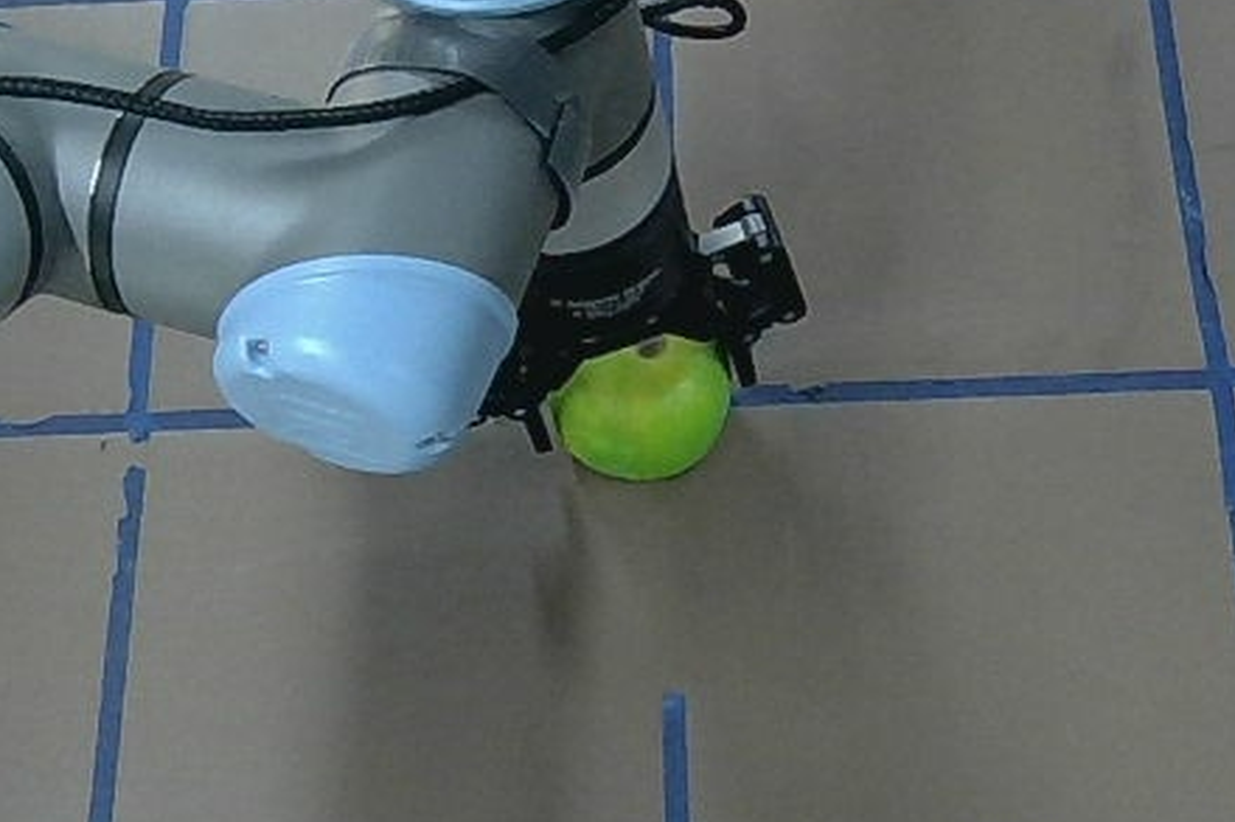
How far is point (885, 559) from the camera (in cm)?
84.7
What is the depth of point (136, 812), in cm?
82.1
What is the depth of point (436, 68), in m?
0.559
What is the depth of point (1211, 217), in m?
0.907
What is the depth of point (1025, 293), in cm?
89.7
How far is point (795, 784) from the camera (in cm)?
80.8
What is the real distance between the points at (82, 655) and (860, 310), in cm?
37.8
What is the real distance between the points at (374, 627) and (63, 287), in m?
0.299
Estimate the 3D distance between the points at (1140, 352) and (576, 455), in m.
0.257
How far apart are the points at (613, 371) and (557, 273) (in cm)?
12.5
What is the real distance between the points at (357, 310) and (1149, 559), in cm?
43.9
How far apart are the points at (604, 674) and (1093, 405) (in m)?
0.248
